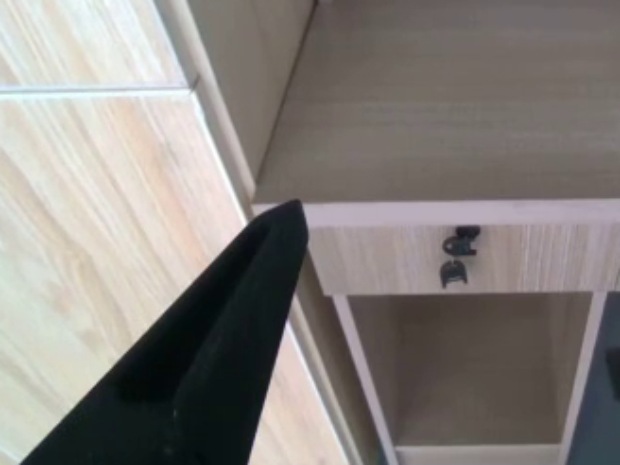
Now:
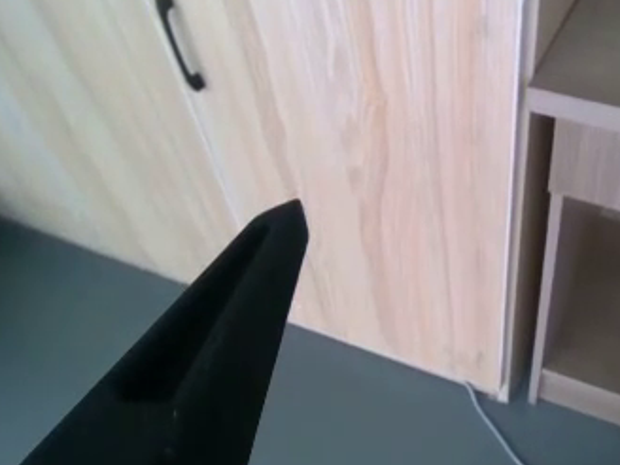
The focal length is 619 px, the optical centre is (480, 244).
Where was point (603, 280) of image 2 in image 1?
[433, 324]
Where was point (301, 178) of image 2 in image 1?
[21, 356]
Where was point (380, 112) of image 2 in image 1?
[87, 268]
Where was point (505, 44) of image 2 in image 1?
[204, 165]
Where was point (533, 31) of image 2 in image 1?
[234, 142]
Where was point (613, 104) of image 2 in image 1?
[356, 199]
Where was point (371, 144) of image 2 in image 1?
[93, 302]
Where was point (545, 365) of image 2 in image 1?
[396, 443]
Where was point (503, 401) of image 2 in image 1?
out of view
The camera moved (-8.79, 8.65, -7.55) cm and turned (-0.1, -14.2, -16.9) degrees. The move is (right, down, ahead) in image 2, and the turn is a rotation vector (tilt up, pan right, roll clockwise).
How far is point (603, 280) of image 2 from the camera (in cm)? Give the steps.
Same point in image 1: (433, 324)
Lens distortion: small
With the camera's turn undone = (433, 324) rotated by (0.1, 14.2, 16.9) degrees = (564, 329)
Shift in y = 329 − 280 = 49 px
Pixels from centre = 329 − 244 = 85 px
Depth = (focal length × move down − pixels from centre × move ahead) / shift = (619 × 8.65 − 85 × (-7.55)) / 49 = (5354.35 − (-641.75)) / 49 = 5996.1 / 49 = 122.4 cm
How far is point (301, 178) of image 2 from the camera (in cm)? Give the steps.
Same point in image 1: (21, 356)
Lens distortion: too large to triangulate
Depth by eye ≈ 83.7 cm
